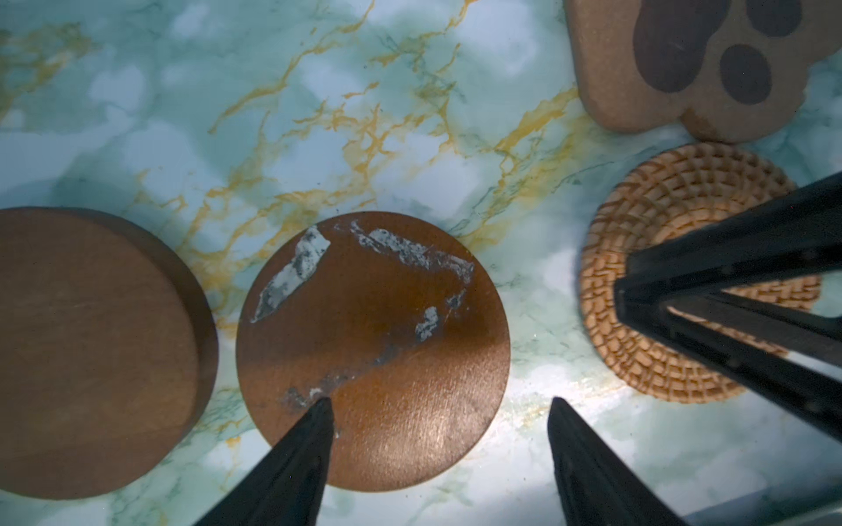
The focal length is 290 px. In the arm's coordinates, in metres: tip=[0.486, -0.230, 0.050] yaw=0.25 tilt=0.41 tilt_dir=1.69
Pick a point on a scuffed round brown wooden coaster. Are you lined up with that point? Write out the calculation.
Scuffed round brown wooden coaster: at (373, 351)
Going straight down, the gripper lands at: (432, 375)
Gap right in the image ≈ -0.023 m
Gap up in the image ≈ 0.010 m
Image right, in the arm's axes = (cos(yaw), sin(yaw)) = (cos(0.25), sin(0.25)) = (0.969, 0.247)
Image up, in the arm's axes = (-sin(yaw), cos(yaw)) = (-0.247, 0.969)
Move = gap right × image right + gap up × image up = -0.023 × (0.969, 0.247) + 0.010 × (-0.247, 0.969) = (-0.025, 0.004) m
New position = tip + move = (0.486, -0.230) + (-0.025, 0.004) = (0.461, -0.226) m
Distance to move = √((-0.025)² + 0.004²) = 0.025 m
Lined up (within 0.02 m)? 0.025 ≥ 0.02, so no
